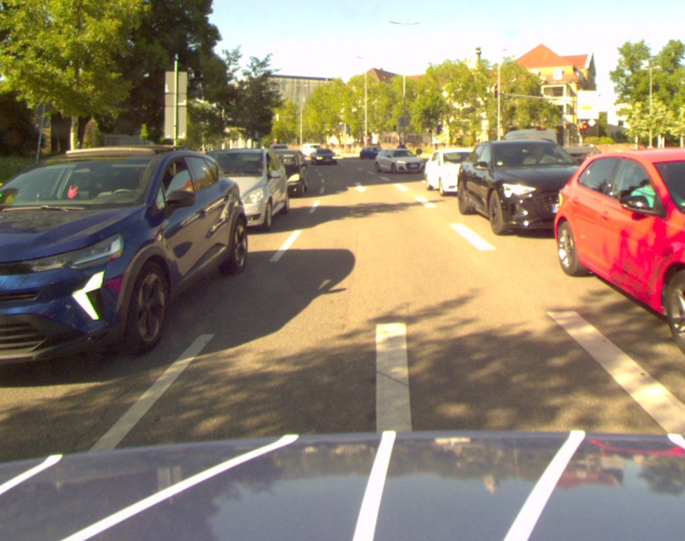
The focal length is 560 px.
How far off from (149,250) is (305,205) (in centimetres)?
1200

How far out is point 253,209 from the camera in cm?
1021

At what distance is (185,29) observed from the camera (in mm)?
29300

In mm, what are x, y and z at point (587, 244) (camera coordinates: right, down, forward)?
(2418, -250, 5345)

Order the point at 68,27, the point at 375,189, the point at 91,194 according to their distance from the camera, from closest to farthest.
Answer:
the point at 91,194
the point at 68,27
the point at 375,189

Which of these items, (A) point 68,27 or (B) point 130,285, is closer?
(B) point 130,285

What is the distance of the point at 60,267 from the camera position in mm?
3831

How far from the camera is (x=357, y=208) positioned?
594 inches

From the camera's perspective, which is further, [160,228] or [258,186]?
[258,186]

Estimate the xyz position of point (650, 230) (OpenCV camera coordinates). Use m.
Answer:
(2.33, -0.30, 4.06)

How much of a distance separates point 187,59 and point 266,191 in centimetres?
2595

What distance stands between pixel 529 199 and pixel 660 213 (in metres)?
3.37

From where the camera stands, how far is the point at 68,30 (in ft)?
31.4

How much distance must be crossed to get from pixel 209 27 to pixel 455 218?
2387cm

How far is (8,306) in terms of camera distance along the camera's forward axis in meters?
3.67

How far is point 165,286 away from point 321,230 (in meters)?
6.66

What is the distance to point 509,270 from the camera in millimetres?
7281

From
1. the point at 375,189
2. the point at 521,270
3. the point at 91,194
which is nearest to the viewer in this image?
the point at 91,194

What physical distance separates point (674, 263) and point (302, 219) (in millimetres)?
9989

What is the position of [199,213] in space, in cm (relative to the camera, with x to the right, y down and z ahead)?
(-145, -62, 592)

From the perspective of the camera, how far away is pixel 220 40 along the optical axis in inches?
1244

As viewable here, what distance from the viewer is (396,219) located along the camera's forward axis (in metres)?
12.6

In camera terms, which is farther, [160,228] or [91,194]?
[91,194]
